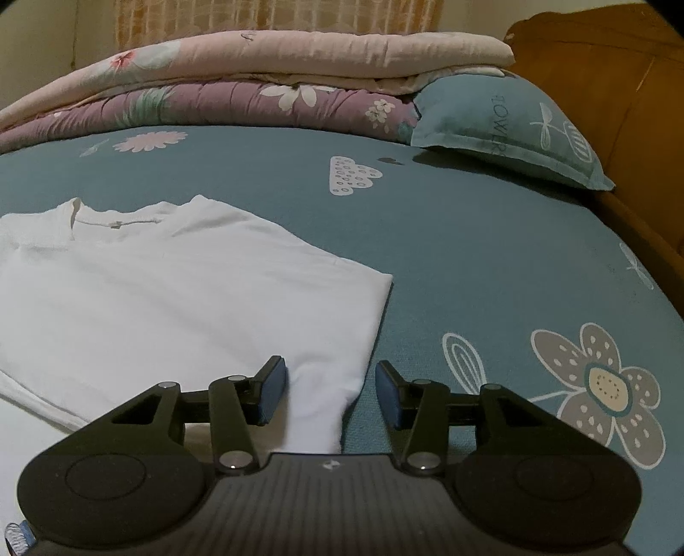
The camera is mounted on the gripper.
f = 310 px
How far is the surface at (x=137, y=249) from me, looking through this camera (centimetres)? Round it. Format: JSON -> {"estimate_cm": 22}
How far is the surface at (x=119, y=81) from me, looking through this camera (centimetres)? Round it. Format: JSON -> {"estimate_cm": 51}
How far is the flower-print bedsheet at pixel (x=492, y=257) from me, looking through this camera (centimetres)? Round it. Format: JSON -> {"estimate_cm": 28}
